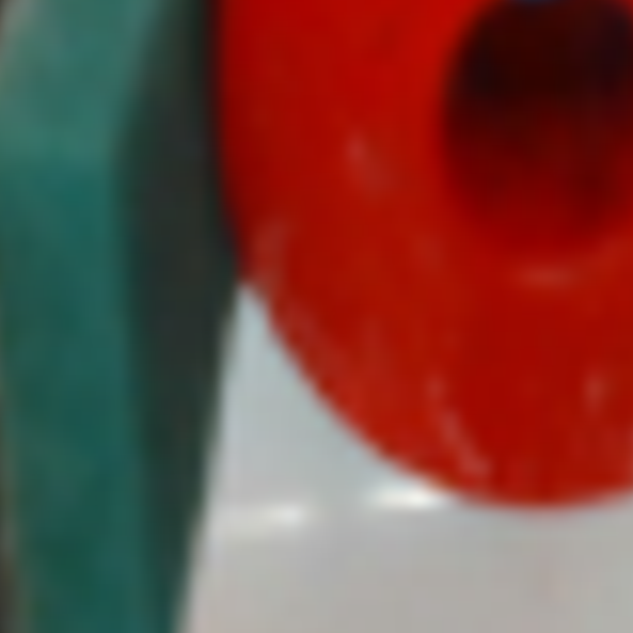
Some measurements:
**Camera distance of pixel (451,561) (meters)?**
0.354m

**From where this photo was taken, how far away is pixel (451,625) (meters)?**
0.362m

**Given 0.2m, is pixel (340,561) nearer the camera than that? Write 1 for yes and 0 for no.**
0

